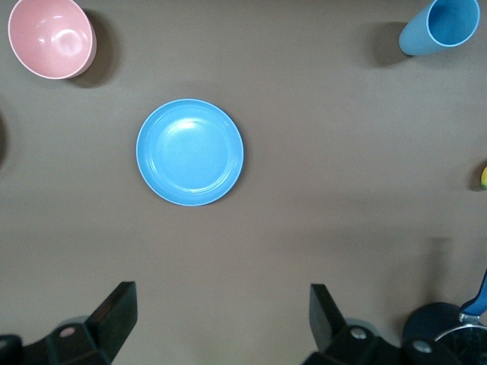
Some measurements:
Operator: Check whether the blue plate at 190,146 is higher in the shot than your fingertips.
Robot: yes
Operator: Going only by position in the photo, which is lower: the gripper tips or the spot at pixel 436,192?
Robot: the gripper tips
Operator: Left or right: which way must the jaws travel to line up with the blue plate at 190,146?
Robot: left
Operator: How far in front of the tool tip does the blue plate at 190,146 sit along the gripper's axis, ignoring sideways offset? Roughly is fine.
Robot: 0.41 meters
